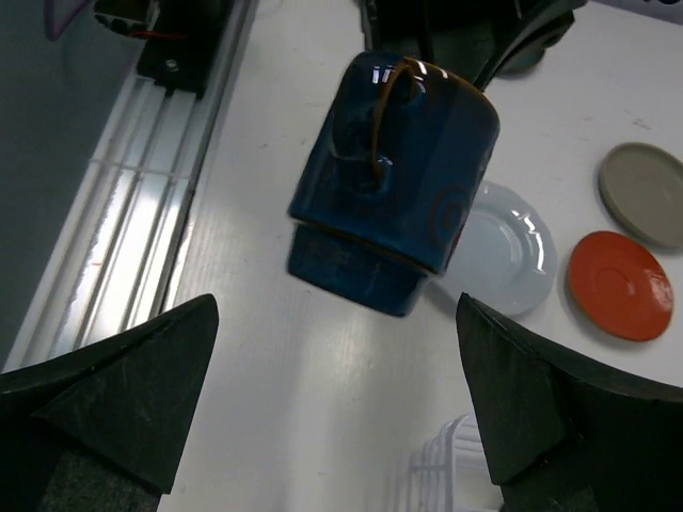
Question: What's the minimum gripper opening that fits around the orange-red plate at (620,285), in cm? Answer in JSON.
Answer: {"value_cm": 11.6}

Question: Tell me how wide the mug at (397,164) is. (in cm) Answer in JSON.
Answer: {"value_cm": 5.8}

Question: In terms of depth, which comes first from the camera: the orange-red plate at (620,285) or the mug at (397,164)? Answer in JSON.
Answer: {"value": "mug"}

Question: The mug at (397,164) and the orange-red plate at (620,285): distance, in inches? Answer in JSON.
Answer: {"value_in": 16.0}

